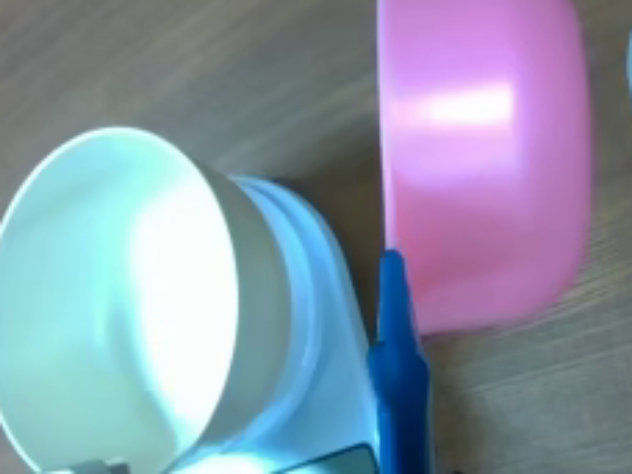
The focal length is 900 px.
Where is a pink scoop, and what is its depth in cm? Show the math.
Pixel: (480, 34)
Opposite edges: (381, 134), (588, 126)
Size in the image = √((588 − 381)² + (134 − 126)²) = 207 px
Real size ≈ 3.3 cm
Depth = focal length × real size ÷ size in the image = 900 × 3.3 ÷ 207 = 14.3 cm
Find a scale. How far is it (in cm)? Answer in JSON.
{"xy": [295, 472], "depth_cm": 44.3}
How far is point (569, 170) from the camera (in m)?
0.14
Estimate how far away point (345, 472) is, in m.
0.43
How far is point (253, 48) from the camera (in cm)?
50.6
